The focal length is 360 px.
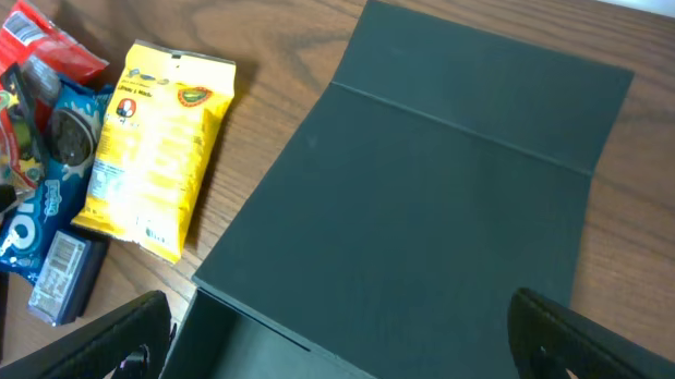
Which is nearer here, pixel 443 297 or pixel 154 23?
pixel 443 297

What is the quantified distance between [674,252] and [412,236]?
0.564ft

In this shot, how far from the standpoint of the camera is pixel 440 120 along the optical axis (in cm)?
26.2

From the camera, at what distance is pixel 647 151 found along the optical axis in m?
0.238

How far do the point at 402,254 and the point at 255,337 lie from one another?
0.145 meters

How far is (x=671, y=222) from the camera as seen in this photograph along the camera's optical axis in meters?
0.231

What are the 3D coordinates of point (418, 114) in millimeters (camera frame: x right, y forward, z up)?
(60, 265, 56)

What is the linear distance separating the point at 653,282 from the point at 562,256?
0.243ft

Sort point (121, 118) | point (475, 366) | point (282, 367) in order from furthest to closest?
point (121, 118), point (282, 367), point (475, 366)

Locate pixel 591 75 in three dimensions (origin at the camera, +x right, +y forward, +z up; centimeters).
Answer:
(18.0, 24.9, 8.0)

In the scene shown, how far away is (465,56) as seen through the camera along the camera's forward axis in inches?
10.53

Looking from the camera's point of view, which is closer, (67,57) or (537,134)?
(537,134)

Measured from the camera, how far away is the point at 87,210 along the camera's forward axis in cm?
30.1

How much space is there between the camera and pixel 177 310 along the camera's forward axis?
296 millimetres

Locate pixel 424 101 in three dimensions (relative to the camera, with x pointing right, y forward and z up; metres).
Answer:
(0.066, 0.268, 0.066)

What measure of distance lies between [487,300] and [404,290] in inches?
1.85

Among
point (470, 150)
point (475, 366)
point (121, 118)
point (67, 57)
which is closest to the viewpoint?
point (475, 366)

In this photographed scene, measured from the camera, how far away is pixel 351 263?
0.208m

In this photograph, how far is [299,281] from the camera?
20.2cm

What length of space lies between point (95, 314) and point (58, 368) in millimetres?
313

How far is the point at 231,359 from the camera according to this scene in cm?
27.8

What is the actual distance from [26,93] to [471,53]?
14.58 inches

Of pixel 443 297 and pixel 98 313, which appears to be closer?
pixel 443 297
